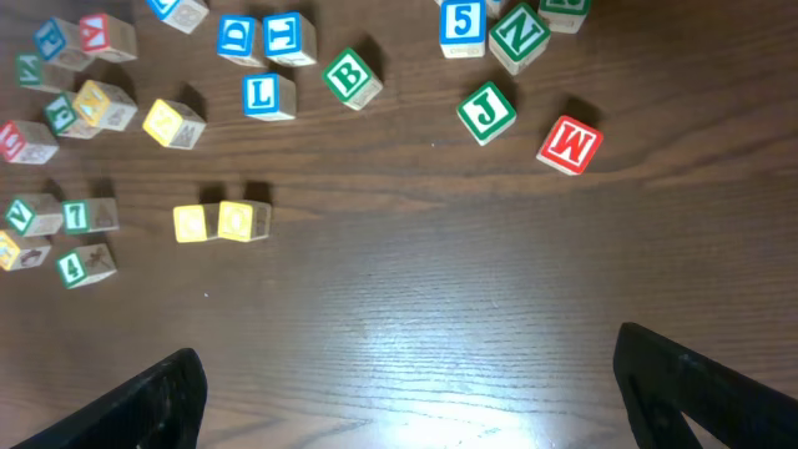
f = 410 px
If the image were spun a whole turn in its own plane, would the yellow cube at [245, 216] lie to the right or left of the green cube at [486, 111]?
=> left
A graduated filter darkens the photo progressively toward its bottom edge. Which of the green cube at [486, 111] or the yellow cube at [245, 216] gets darkened more?
=> the yellow cube
If the green cube at [486, 111] were nudged slightly rightward in the image, would it get farther sideways from the yellow cube at [245, 216]?
=> yes
Which image half, right or left, should the arm drop a lid in so it is on the other side from the blue-edged cube at [267, 89]?
=> right
Sideways bump of the blue-edged cube at [267, 89] with the gripper: trailing edge is right or left, camera view?
=> right
